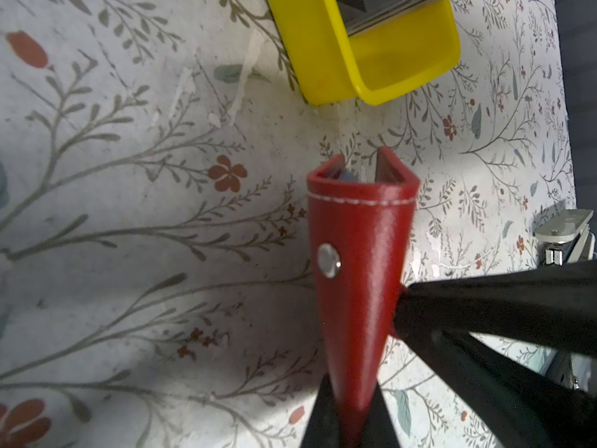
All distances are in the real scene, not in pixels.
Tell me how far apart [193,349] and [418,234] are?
143 millimetres

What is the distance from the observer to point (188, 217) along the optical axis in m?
0.124

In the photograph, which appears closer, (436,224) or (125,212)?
(125,212)

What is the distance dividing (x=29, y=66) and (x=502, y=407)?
0.160 meters

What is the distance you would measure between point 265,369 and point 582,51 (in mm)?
629

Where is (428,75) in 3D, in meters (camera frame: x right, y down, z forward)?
(0.063, -0.067, 0.147)

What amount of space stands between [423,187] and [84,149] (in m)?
0.179

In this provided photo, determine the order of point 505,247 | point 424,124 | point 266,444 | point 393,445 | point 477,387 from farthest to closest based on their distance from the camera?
point 505,247, point 424,124, point 266,444, point 477,387, point 393,445

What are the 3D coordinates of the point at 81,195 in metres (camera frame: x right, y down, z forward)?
(-0.062, -0.008, 0.106)

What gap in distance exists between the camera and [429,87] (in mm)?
217

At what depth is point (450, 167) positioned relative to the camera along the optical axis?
231 mm

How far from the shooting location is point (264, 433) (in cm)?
13.9

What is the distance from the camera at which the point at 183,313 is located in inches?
4.81

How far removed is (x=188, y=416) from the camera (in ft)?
0.404

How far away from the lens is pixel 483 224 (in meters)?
0.261

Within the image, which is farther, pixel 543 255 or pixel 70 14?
pixel 543 255

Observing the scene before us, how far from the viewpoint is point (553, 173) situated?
15.19 inches

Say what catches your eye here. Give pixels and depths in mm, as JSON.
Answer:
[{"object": "small red leather-like card holder", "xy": [361, 256], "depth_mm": 66}]
